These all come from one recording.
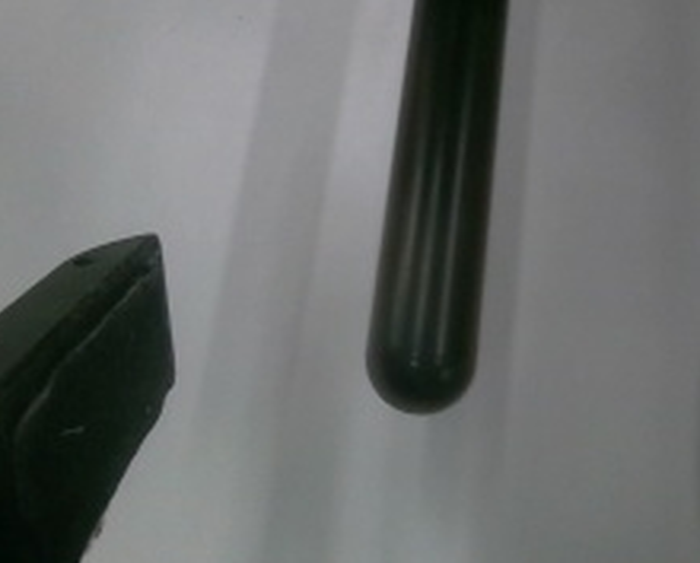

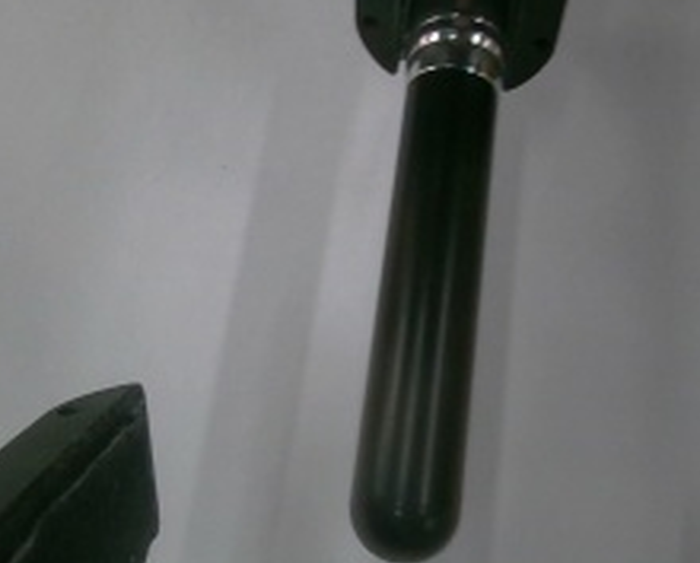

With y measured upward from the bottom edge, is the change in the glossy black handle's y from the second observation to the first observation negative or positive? positive
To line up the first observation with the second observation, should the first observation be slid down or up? down
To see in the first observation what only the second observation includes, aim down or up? up
